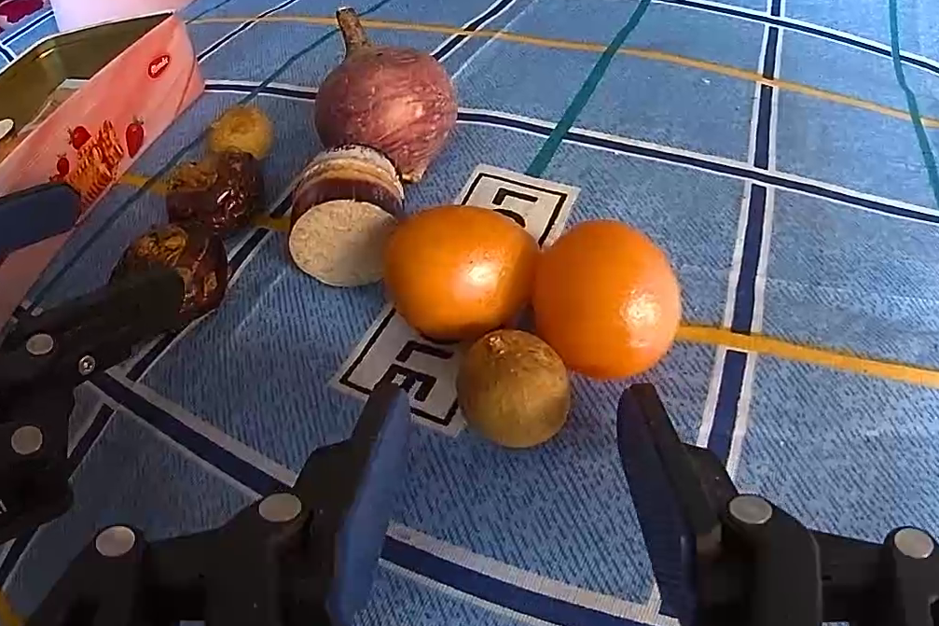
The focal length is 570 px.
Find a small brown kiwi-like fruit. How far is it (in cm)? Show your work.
Pixel: (513, 387)
Edge pixels: (506, 329), (521, 449)
Apparent size = sqrt((521 - 506)^2 + (449 - 329)^2) = 121 px
True size ≈ 2.7 cm
Depth = focal length * true size / apparent size = 570 * 2.7 / 121 = 12.7 cm
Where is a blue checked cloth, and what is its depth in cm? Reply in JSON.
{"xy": [830, 168], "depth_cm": 19.8}
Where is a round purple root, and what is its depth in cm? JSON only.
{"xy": [387, 103], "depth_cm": 17.7}
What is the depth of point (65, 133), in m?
0.18
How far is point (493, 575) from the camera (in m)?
0.11
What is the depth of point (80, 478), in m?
0.12
